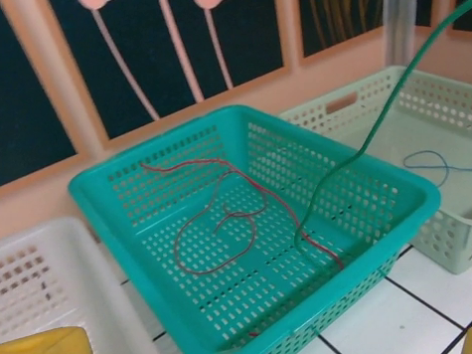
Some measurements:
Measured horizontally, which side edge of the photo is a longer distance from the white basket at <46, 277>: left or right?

Right

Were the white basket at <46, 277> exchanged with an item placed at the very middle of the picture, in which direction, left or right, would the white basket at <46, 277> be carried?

Right

